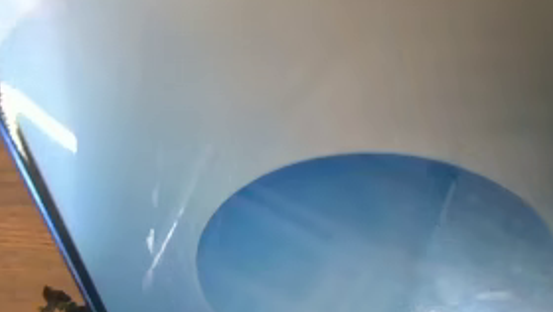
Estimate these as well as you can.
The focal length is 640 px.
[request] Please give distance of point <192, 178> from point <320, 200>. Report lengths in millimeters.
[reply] 14 mm.
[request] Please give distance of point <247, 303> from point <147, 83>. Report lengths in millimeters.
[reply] 33 mm.
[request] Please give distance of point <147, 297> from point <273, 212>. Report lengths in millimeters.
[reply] 23 mm.
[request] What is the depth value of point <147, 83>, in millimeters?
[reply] 66 mm.
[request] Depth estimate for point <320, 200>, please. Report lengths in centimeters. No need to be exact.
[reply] 7 cm.
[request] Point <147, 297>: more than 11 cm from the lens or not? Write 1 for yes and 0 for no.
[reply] 0
